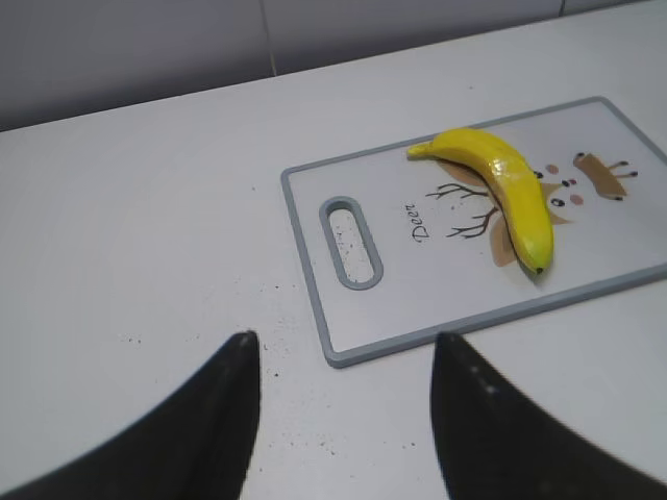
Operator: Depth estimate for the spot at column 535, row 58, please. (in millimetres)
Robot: 611
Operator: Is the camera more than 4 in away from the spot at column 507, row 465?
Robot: no
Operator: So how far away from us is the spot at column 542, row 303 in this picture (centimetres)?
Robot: 39.3
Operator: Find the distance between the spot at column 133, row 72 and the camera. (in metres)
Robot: 0.626
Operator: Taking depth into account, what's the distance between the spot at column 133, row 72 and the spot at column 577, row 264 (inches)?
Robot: 21.1
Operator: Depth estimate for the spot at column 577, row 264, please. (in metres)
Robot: 0.415
